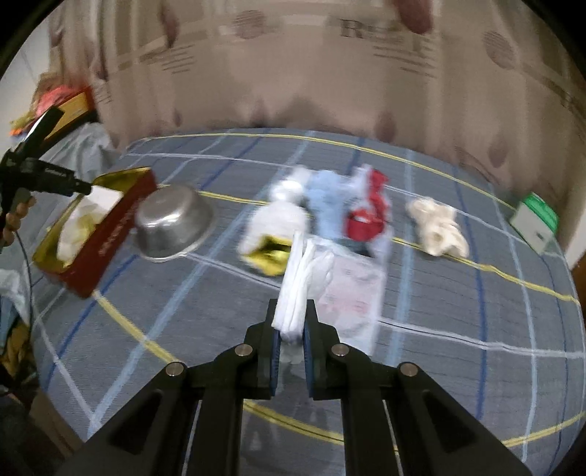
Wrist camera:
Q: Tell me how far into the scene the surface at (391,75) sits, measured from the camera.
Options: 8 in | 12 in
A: 12 in
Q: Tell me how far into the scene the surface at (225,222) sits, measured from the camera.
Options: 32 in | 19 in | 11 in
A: 11 in
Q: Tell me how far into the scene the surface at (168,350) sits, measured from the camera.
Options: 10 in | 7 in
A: 7 in
